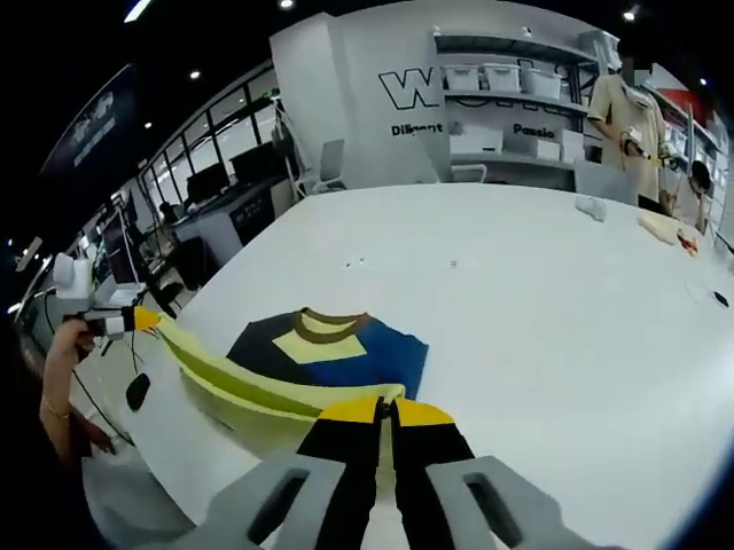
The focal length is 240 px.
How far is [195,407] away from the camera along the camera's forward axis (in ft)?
0.939

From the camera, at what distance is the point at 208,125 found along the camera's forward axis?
2654 millimetres

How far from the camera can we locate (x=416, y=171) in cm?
237.2

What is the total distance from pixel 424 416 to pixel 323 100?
264.1cm

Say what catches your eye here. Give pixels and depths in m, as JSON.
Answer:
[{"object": "brown collar", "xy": [321, 337], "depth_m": 0.372}, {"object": "white table", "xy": [539, 297], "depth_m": 0.358}]

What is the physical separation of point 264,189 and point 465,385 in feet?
8.089

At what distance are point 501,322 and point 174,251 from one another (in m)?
2.957

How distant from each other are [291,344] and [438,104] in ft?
8.352

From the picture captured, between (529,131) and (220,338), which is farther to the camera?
(529,131)

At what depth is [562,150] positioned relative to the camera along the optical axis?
1.396 meters

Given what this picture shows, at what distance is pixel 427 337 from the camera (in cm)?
34.6

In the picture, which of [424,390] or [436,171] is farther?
[436,171]

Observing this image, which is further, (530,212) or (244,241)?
(244,241)

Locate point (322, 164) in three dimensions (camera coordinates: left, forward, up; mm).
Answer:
(573, 2119, 1210)

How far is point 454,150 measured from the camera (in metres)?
1.640

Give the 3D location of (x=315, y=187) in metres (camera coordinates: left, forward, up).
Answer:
(0.666, 2.270, 1.023)

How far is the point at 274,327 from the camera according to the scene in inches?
16.13

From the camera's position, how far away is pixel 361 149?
2.332 metres
